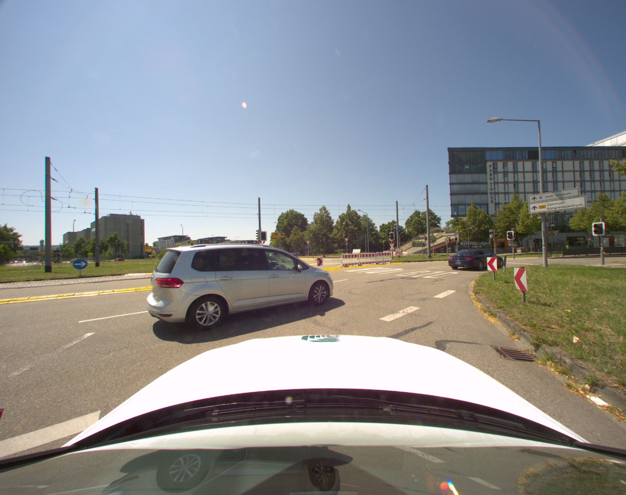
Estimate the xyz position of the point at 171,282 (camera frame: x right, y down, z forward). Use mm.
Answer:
(-2569, 641, 4133)

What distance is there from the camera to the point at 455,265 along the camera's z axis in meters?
14.6

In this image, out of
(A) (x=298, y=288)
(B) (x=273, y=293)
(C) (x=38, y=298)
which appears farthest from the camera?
(C) (x=38, y=298)

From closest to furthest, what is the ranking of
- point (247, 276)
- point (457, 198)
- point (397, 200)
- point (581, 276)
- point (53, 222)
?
point (247, 276)
point (581, 276)
point (53, 222)
point (397, 200)
point (457, 198)

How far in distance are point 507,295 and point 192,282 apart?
7530 millimetres

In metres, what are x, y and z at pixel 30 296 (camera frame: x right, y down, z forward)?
(-9.38, 1.64, 7.64)

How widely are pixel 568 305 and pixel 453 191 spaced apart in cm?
6929

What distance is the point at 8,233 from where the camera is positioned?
64.3m

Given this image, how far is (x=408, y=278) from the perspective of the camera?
11483 millimetres

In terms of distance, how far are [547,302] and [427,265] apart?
1437 centimetres

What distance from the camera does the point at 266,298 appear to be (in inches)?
208

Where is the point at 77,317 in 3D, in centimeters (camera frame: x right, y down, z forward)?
(-556, 163, 544)

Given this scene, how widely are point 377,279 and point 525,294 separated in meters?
5.68

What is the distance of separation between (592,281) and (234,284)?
41.1 ft

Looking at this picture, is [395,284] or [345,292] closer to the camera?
[345,292]

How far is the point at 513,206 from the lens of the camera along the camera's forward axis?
50.8 meters

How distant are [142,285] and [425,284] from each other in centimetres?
919

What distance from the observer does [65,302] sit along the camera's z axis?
6.91 m

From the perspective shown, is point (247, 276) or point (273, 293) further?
point (273, 293)

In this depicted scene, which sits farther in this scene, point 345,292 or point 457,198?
point 457,198

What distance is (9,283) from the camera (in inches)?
443

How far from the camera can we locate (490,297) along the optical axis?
6025 mm

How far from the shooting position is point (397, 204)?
118 feet
